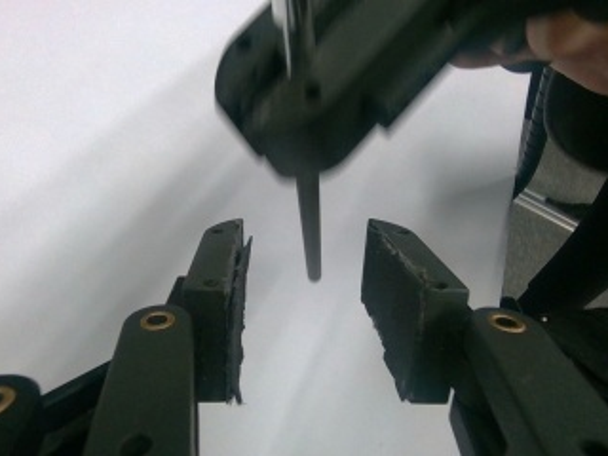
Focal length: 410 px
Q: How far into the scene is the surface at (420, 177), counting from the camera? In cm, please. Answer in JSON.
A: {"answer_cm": 29.5}
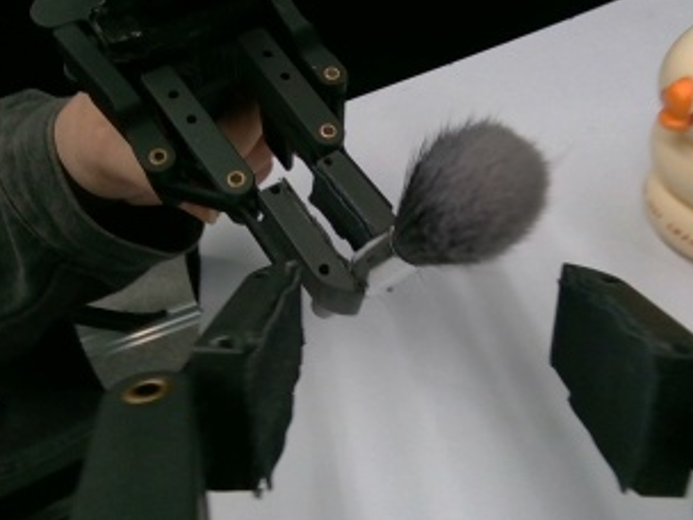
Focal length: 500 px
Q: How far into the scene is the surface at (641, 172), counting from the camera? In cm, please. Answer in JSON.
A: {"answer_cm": 29.6}
